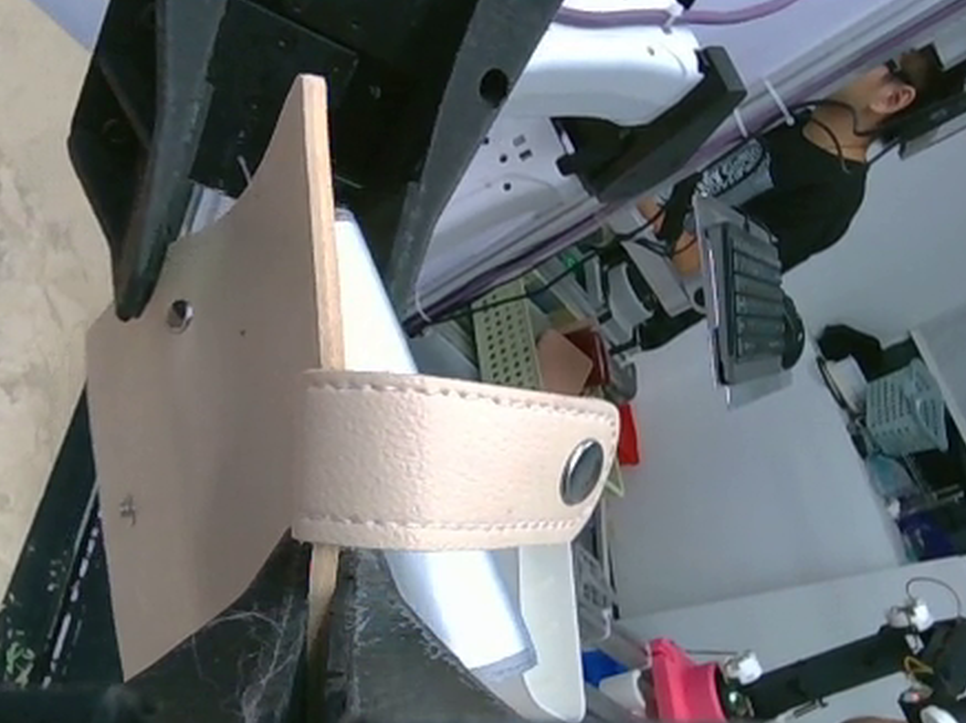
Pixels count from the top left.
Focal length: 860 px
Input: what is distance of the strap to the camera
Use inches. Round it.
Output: 4 inches.
